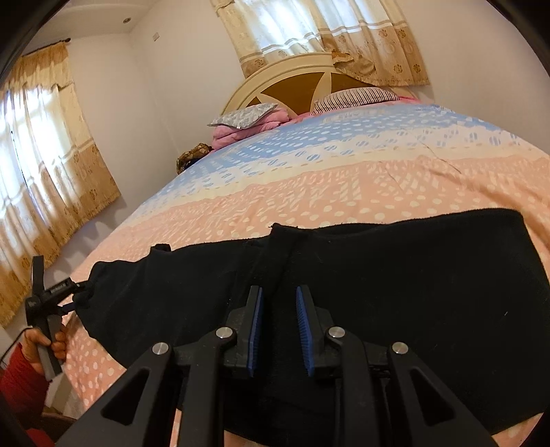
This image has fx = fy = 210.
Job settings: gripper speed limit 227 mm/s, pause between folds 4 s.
Is the headboard at (295, 79) less than 0.73 m from the camera?
=> No
Looking at this photo, what's the depth of the surface at (337, 242)? Tell me briefly.
=> Somewhere near 0.139 m.
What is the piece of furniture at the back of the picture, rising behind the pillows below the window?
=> It is a curved headboard.
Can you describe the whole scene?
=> A dark garment is spread out on a bed with a peach and blue patterned cover, in a room with light walls and patterned curtains. Pillows and folded pink fabric lie near a curved headboard at the far end. A gripper is in the foreground, and a hand at the left holds another black device near the end of the garment.
How far does the camera sit from the striped pillow at (351, 96)? Tell me briefly.
=> Looks like 1.143 m.
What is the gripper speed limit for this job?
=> The gripper speed limit is 227 mm/s.
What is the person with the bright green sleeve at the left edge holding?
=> The sleeve is red, not green, and the person is holding a black gripper-like device.
